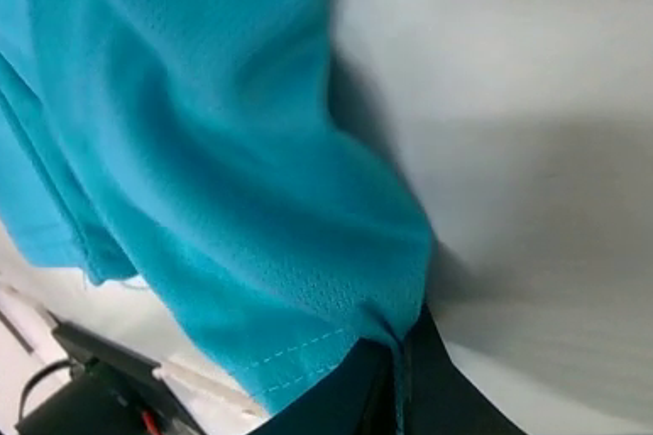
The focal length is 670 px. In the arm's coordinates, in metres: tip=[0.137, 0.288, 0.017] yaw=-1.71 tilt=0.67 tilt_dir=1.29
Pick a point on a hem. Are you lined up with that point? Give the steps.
Hem: pixel (295, 366)
Where the gripper would land if it went straight down: (412, 312)
Error right in the image ≈ -0.018 m
Error up in the image ≈ -0.013 m
Image right, in the arm's axes = (cos(yaw), sin(yaw)) = (cos(-1.71), sin(-1.71)) = (-0.139, -0.990)
Image up, in the arm's axes = (-sin(yaw), cos(yaw)) = (0.990, -0.139)
Move = error right × image right + error up × image up = -0.018 × (-0.139, -0.990) + (-0.013) × (0.990, -0.139) = (-0.010, 0.020) m
New position = tip + move = (0.137, 0.288) + (-0.010, 0.020) = (0.127, 0.308) m
Distance to move = √((-0.010)² + 0.020²) = 0.022 m
Lined up (within 0.02 m)? 0.022 ≥ 0.02, so no
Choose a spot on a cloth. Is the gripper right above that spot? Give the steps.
Cloth: pixel (171, 75)
Where the gripper would land if it went straight down: (412, 312)
Error right in the image ≈ -0.041 m
Error up in the image ≈ 0.054 m
Image right, in the arm's axes = (cos(yaw), sin(yaw)) = (cos(-1.71), sin(-1.71)) = (-0.139, -0.990)
Image up, in the arm's axes = (-sin(yaw), cos(yaw)) = (0.990, -0.139)
Move = error right × image right + error up × image up = -0.041 × (-0.139, -0.990) + 0.054 × (0.990, -0.139) = (0.059, 0.033) m
New position = tip + move = (0.137, 0.288) + (0.059, 0.033) = (0.196, 0.321) m
Distance to move = √(0.059² + 0.033²) = 0.068 m
Lined up (within 0.02 m)? 0.068 ≥ 0.02, so no
